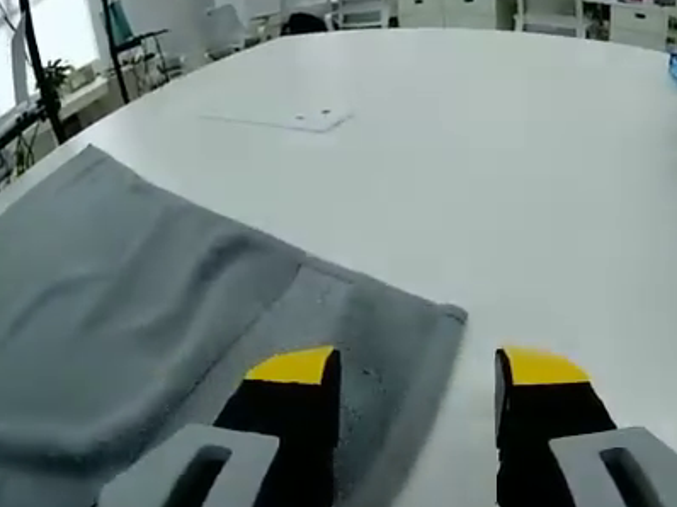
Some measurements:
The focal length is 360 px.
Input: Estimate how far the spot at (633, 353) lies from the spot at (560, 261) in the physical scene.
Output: Just about 7 centimeters.
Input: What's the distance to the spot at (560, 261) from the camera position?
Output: 17 centimeters or so.
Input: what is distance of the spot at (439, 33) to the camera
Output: About 70 centimeters from the camera.
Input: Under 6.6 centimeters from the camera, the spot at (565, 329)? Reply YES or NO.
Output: NO
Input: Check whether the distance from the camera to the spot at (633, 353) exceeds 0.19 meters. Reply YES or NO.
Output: NO
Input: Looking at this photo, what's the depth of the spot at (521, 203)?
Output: Around 21 centimeters.
